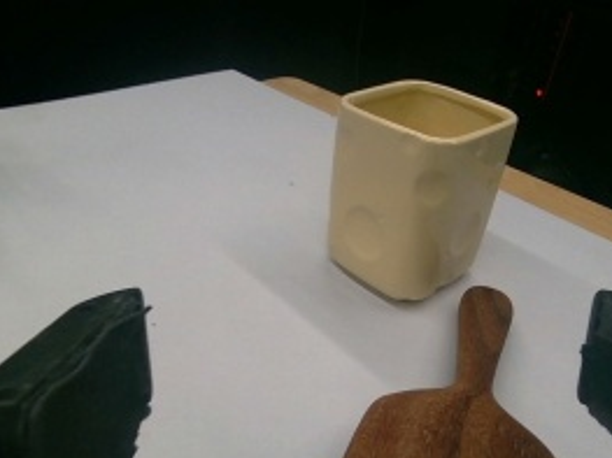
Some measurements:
[request] What length does the cup located at (413,191) have? Tell me briefly.
[reply] Approximately 5.2 in.
[request] I'm about to grab the cup located at (413,191). How wide is it? Tell me briefly.
[reply] Probably around 3.7 in.
[request] How far from the camera would you say the cup located at (413,191) is? Answer in a sentence.
[reply] It's 10.3 in away.
